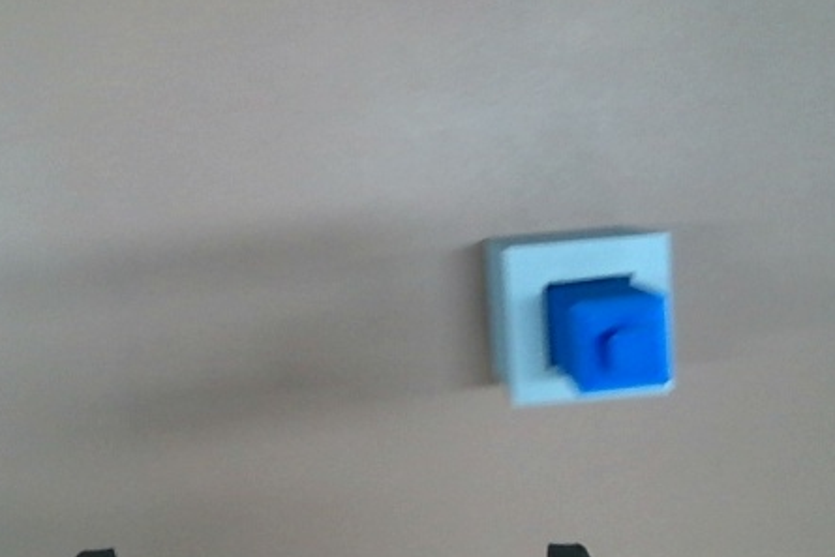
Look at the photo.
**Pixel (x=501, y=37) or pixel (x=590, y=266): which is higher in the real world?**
pixel (x=590, y=266)

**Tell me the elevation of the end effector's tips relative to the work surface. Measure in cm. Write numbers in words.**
thirty-three centimetres

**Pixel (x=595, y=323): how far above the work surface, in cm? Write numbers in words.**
twelve centimetres

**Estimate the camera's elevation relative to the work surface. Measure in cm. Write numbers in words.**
forty-eight centimetres

